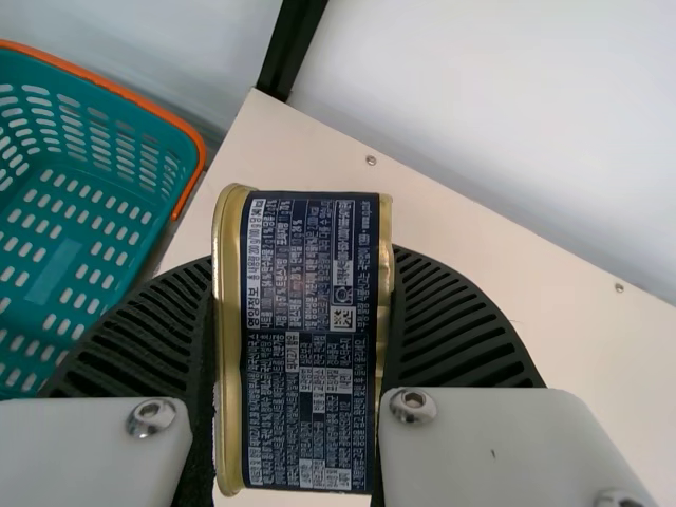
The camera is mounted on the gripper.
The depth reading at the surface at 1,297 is 52 centimetres.
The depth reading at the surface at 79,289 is 56 centimetres.
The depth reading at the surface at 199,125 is 66 centimetres.
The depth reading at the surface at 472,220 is 56 centimetres.
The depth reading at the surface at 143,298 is 10 centimetres.
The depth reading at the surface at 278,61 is 45 centimetres.
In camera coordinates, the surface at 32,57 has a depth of 45 centimetres.
